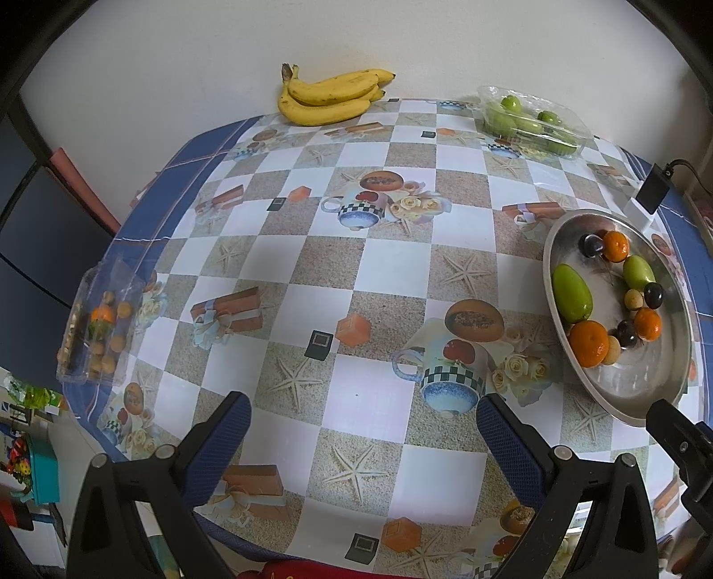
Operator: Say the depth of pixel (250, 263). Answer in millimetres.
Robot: 286 mm.
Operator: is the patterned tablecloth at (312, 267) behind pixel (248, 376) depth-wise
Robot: Yes.
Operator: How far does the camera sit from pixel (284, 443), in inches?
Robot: 7.9 in.
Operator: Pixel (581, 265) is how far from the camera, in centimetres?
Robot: 22.1 cm.
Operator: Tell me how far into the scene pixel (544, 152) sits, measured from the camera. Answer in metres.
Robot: 0.300 m.
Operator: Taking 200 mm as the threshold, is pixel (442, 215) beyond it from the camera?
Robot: Yes.
